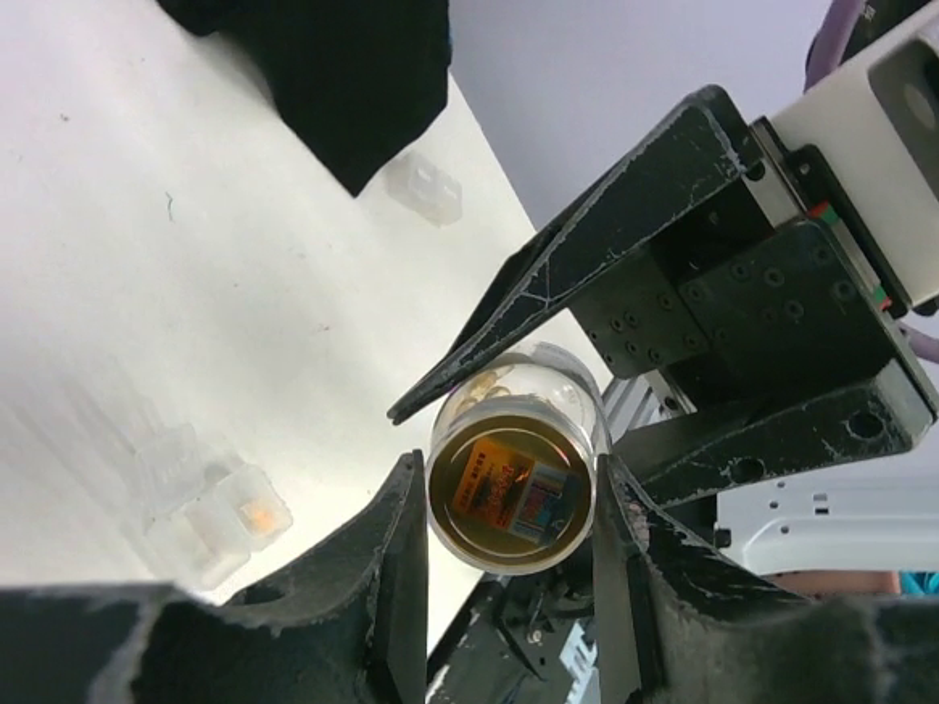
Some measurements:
<question>The distance from the gripper fingertips to the container @ (521, 434) is what? Tell me briefly.</question>
<answer>14mm in a straight line.</answer>
